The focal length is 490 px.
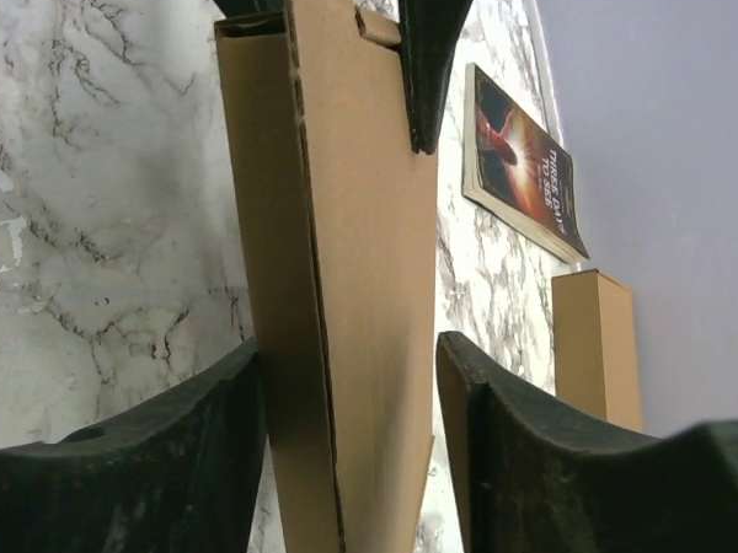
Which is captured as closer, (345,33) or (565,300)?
(345,33)

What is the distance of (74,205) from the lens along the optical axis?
0.714ft

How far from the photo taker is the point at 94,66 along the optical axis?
23.4cm

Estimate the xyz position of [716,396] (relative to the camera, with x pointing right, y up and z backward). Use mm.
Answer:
(363, -125, -492)

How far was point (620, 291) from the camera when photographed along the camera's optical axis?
522 mm

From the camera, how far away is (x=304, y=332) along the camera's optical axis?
99mm

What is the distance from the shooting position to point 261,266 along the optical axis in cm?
9.9

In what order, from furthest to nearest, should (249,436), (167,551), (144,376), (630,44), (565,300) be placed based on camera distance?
1. (630,44)
2. (565,300)
3. (144,376)
4. (249,436)
5. (167,551)

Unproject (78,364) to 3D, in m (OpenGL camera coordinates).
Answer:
(-0.125, -0.038, -0.208)

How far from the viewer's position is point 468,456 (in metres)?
0.105

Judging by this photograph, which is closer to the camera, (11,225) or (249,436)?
(249,436)

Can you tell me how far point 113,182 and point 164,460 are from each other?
19.9 cm

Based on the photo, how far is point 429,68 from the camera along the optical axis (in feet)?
0.412

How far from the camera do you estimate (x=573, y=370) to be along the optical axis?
481mm

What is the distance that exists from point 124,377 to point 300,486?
138 mm

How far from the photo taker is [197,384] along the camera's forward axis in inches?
3.93

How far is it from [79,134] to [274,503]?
208mm

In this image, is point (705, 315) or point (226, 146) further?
point (705, 315)

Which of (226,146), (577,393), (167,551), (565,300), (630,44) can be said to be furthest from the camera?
(630,44)

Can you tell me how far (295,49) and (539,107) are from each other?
1.890ft

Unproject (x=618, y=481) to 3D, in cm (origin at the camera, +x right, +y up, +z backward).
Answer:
(2.4, -2.0, -4.7)

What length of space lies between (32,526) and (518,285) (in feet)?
1.514

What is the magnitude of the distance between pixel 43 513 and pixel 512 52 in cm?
61.6
